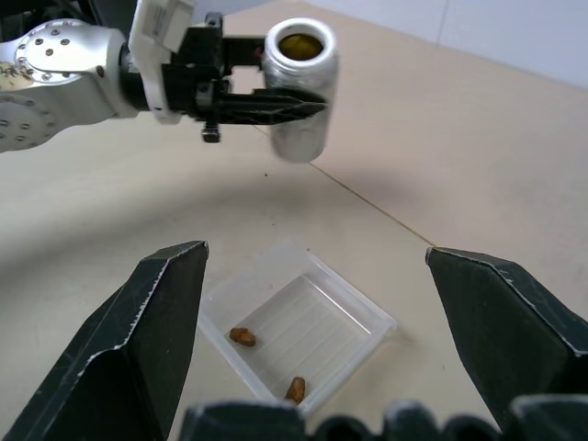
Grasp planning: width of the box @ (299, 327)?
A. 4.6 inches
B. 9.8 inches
A
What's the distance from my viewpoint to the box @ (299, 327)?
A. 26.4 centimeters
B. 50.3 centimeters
A
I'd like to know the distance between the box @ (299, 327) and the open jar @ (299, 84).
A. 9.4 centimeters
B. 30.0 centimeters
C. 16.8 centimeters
C
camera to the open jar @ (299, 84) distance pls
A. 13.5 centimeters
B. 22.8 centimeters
B
